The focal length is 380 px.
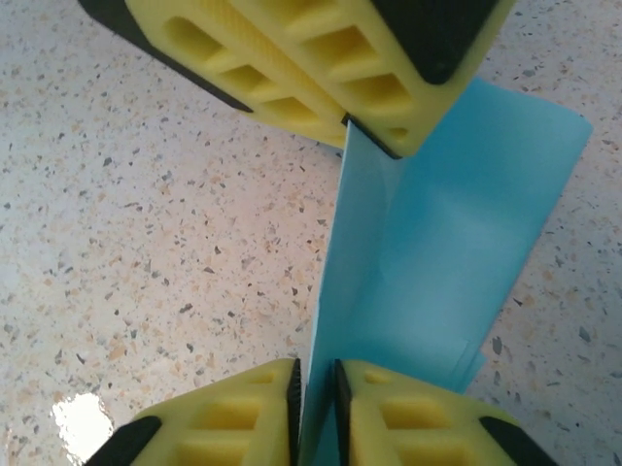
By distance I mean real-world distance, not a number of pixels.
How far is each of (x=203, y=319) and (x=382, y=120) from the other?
0.085 metres

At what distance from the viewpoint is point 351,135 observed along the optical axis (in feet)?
0.256

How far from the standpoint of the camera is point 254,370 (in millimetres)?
81

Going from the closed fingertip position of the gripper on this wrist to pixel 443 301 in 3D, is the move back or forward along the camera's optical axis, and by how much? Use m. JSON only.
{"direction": "forward", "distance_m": 0.027}

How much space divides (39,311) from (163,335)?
0.045 meters

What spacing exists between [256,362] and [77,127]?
0.420 feet

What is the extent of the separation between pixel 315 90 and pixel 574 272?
0.106 metres

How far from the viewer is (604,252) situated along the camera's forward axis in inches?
4.86

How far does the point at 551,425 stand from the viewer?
103 mm

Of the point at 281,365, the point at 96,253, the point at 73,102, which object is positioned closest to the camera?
the point at 281,365

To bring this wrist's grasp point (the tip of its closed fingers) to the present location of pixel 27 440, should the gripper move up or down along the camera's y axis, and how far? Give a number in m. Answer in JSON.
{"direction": "down", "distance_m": 0.024}

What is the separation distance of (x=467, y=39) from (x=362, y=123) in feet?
0.091

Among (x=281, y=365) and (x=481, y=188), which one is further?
(x=481, y=188)

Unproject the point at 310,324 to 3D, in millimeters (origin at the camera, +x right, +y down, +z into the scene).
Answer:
(-1, 27, 119)

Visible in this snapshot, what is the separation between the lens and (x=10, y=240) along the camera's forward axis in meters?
0.138

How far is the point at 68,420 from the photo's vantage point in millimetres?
110

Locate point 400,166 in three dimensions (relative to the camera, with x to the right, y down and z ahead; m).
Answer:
(0.032, -0.025, 0.136)

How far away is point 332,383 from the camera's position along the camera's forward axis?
0.095 metres

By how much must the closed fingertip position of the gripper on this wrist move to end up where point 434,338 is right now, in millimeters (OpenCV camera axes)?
(36, -4, 23)

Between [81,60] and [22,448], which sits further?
[81,60]

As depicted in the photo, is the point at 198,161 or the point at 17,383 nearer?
the point at 17,383

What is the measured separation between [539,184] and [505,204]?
1.6cm

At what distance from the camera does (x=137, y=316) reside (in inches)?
4.85

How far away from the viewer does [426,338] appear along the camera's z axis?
0.381 feet

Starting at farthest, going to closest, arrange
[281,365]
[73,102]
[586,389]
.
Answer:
[73,102] → [586,389] → [281,365]

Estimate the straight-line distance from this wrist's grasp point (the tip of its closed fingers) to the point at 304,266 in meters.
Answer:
0.043

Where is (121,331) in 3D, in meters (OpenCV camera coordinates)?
(-0.061, 0.030, 0.121)
